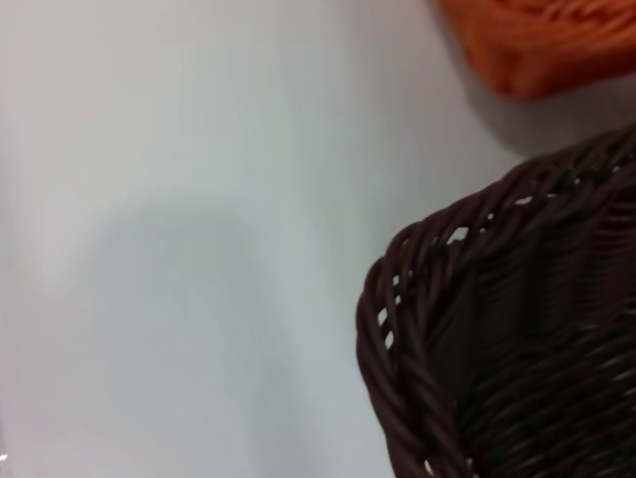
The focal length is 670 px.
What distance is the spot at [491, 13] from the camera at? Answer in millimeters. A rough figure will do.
214

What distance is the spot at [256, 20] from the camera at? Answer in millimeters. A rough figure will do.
283

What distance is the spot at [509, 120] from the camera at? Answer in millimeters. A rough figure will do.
274

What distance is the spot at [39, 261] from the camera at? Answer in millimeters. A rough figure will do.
255

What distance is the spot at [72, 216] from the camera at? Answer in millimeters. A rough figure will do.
259

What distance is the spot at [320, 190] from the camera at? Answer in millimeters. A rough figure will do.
265

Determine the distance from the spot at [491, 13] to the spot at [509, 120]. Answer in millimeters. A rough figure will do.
69

